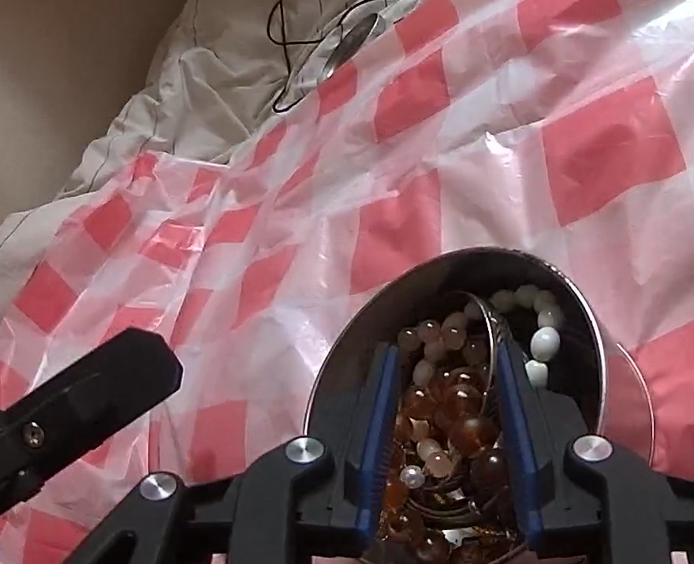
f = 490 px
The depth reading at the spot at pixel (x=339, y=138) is 338 mm.
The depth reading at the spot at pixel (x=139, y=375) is 107 mm.
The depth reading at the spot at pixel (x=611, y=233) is 147 mm.
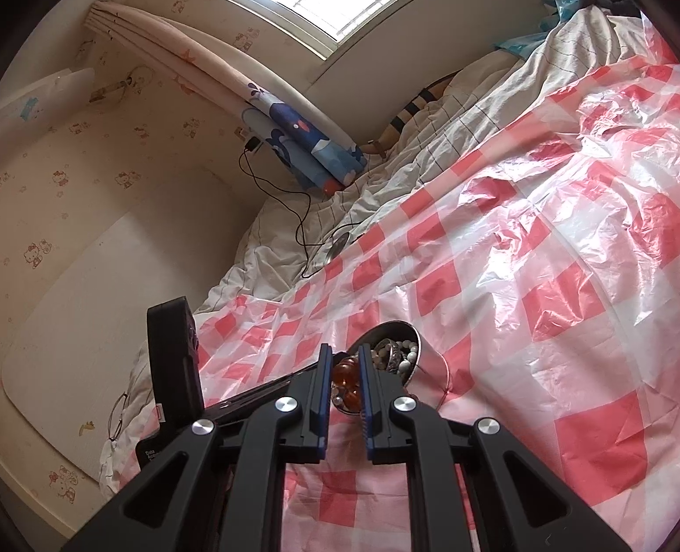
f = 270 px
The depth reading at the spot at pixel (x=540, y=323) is 142 mm.
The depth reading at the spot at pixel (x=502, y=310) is 187 mm.
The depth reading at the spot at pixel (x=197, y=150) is 1121 mm.
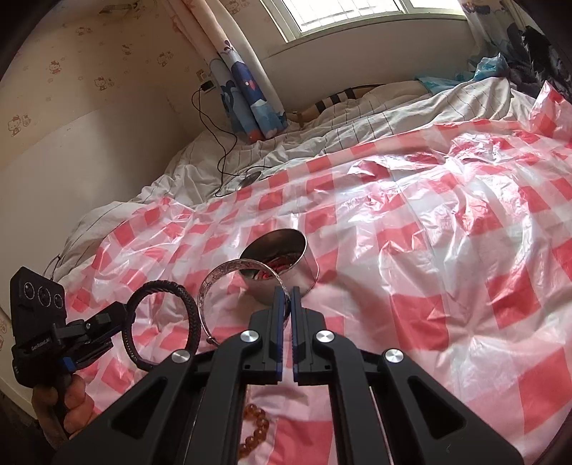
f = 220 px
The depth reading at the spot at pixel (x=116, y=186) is 704 mm.
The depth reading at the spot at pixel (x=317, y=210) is 385 mm.
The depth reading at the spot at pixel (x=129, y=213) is 489 mm.
